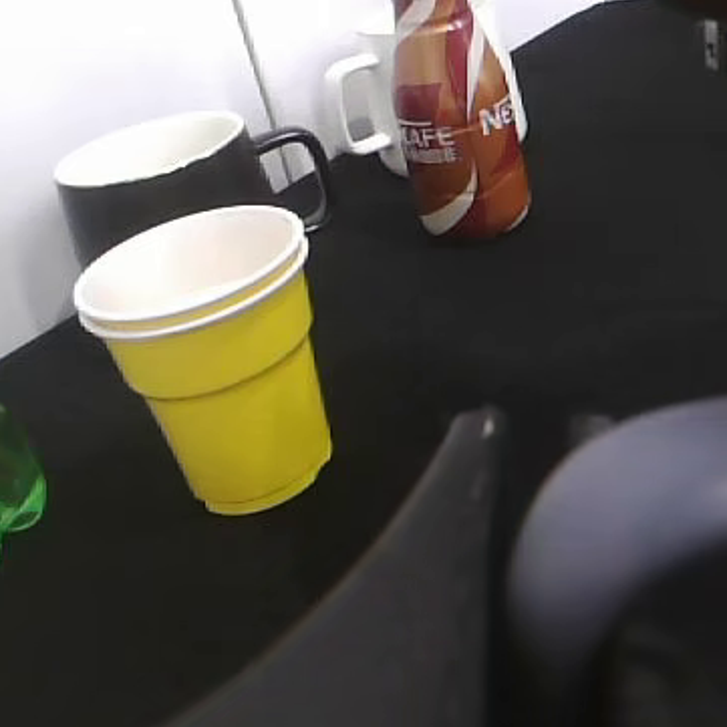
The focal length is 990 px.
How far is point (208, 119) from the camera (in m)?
0.453
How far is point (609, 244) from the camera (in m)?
0.448
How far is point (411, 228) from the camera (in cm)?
50.3
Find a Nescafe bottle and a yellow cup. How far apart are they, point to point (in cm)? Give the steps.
Nescafe bottle: pixel (454, 111), depth ≈ 45.7 cm
Yellow cup: pixel (208, 357), depth ≈ 29.7 cm
Gap in the image plane ≈ 11.1 cm
Depth gap = 45.7 − 29.7 = 16.0 cm
Straight-line distance = √(gap in the image plane² + depth gap²) = √(11.1² + 16.0²) = 19.5 cm
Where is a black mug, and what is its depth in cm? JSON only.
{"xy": [170, 172], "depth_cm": 40.4}
